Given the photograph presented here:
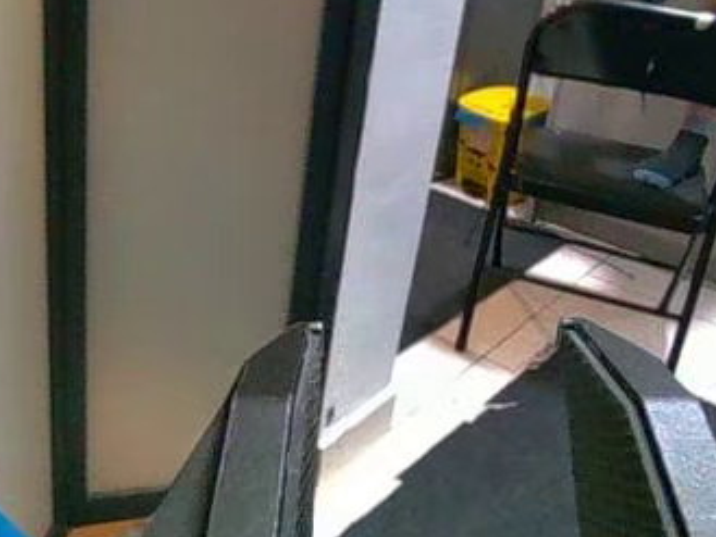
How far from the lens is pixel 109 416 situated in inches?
41.22

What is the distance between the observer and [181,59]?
885 mm

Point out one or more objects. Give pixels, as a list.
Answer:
- folding chair (621, 138)

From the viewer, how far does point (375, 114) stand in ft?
3.521

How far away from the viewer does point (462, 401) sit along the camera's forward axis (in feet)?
4.952

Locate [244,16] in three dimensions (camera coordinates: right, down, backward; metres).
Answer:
(-0.119, -0.265, -0.912)

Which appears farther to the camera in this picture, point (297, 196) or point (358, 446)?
point (358, 446)

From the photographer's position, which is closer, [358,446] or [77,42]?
[77,42]

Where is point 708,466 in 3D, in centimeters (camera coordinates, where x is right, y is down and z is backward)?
(3.2, 1.8, -8.1)

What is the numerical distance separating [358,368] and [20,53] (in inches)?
25.73

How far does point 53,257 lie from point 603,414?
901 millimetres

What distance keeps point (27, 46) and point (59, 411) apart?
0.418m

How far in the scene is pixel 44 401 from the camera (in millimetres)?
997

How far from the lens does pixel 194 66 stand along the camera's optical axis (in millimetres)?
896

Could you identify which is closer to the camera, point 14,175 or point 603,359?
point 603,359

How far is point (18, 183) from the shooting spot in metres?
0.866

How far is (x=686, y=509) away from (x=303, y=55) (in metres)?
0.942

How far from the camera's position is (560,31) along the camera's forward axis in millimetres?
1442
